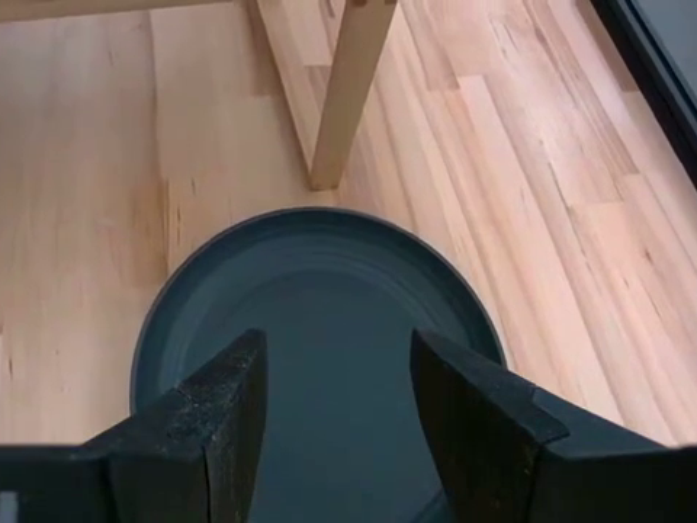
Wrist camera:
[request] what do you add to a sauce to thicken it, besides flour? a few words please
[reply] a cornstarch slurry
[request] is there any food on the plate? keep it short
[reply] no, it's empty
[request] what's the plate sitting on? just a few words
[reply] a light wooden surface
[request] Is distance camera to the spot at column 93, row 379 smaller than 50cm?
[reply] Yes
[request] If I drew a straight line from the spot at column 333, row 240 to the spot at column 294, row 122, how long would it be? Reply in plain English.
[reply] Roughly 10.4cm.
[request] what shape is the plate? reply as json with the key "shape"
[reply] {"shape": "round"}
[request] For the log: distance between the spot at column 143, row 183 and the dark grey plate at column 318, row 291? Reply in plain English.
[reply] That's roughly 13.6cm.
